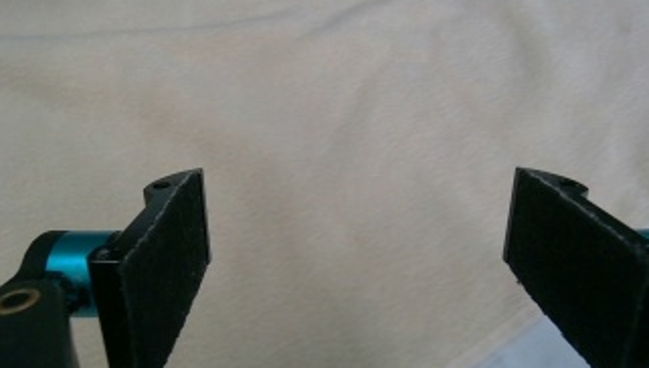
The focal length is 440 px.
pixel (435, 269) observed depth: 18 centimeters.
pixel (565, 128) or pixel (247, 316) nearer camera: Pixel (247, 316).
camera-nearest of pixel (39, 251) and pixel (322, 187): Pixel (39, 251).
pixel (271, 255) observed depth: 18 centimeters.
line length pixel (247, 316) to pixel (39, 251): 11 centimeters.
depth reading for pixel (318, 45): 25 centimeters.
